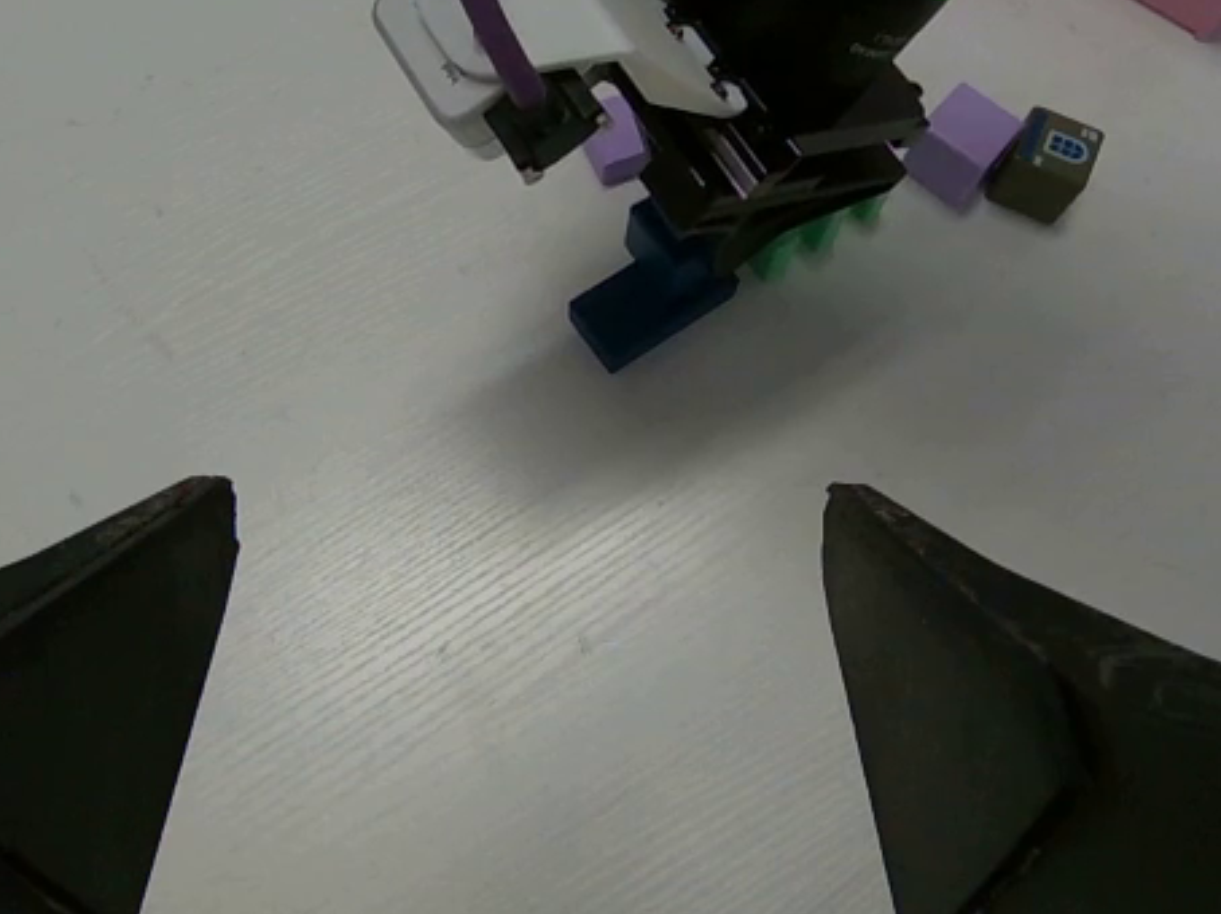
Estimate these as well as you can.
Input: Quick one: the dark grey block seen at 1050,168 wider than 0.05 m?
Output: No.
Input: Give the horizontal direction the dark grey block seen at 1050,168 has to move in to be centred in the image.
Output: Left.
